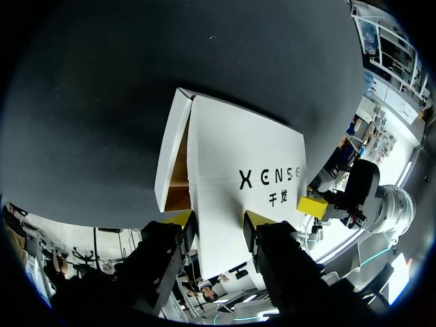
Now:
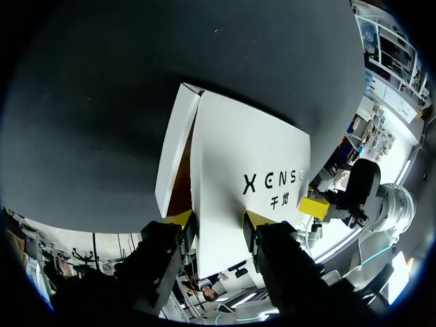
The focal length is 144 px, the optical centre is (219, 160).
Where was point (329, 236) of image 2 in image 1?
[329, 238]
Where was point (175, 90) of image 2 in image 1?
[172, 92]
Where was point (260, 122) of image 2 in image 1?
[253, 121]
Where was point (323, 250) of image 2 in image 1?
[323, 252]
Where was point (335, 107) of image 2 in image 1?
[333, 108]
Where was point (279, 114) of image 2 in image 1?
[275, 115]
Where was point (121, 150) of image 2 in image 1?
[123, 146]
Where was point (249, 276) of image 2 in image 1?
[250, 277]
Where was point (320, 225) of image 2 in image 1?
[320, 227]
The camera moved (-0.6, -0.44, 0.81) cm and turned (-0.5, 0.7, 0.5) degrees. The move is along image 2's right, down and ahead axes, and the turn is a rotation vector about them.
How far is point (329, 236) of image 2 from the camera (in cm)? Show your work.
Match in image 1: (329, 238)
Lens distortion: too large to triangulate
Depth ≈ 328.0 cm
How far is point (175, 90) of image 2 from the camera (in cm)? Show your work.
Match in image 1: (172, 92)
Lens distortion: too large to triangulate
Depth ≈ 10.9 cm
